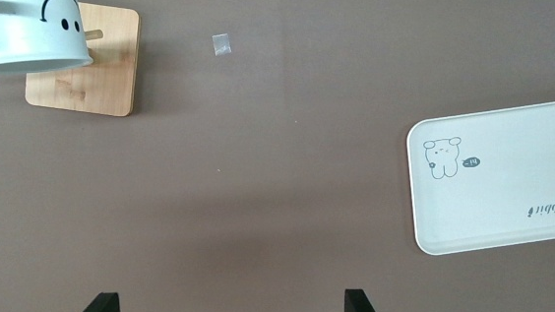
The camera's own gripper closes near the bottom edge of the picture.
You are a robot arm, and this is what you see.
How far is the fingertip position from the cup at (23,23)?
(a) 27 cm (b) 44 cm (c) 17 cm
a
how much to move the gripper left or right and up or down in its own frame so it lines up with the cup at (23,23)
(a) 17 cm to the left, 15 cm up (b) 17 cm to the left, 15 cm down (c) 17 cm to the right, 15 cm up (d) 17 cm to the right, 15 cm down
a
